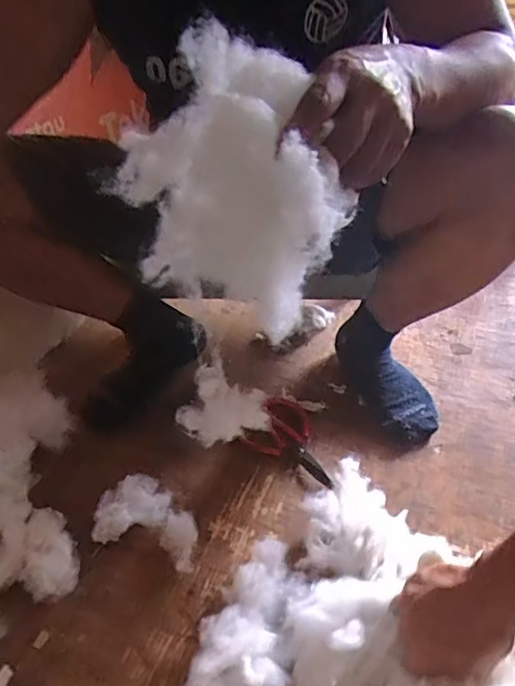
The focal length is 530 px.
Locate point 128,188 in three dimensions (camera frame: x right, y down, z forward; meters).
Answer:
(-0.096, -0.116, 0.395)

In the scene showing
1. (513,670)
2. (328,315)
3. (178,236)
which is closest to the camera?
(178,236)

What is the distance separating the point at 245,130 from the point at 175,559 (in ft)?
1.649

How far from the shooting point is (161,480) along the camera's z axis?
2.388ft

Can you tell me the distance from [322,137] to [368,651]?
17.34 inches

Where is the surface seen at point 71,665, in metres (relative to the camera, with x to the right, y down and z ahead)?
(-0.195, 0.338, 0.554)

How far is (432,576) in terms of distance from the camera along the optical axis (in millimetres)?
483

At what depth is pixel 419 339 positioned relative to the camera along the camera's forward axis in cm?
95.5

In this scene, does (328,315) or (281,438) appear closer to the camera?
(281,438)

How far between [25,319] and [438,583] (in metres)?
0.732

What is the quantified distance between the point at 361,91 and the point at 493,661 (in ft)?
1.541

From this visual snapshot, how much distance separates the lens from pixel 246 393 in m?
0.573

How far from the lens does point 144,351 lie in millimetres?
826

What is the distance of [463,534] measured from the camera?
650 mm

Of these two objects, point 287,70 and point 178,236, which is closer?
point 287,70

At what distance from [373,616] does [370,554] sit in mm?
68

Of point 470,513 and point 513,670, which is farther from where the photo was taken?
point 470,513

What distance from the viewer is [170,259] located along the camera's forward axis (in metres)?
0.423

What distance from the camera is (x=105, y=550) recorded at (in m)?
0.650

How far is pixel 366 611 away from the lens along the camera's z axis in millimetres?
509

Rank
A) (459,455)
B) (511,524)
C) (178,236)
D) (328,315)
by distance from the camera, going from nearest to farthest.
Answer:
(178,236) → (511,524) → (459,455) → (328,315)

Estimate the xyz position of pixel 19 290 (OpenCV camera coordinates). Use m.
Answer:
(-0.339, -0.076, 0.754)

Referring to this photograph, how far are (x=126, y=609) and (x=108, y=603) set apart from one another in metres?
0.023
